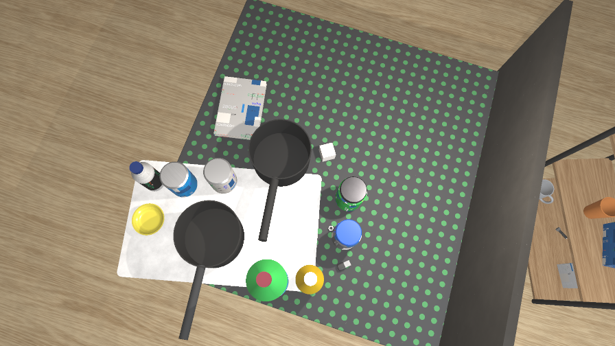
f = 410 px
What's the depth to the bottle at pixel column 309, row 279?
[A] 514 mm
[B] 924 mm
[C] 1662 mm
[B] 924 mm
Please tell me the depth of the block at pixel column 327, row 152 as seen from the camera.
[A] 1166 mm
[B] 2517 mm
[A] 1166 mm
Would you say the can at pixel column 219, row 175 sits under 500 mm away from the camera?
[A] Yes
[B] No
[B] No
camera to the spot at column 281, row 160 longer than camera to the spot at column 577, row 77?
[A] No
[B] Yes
[A] No
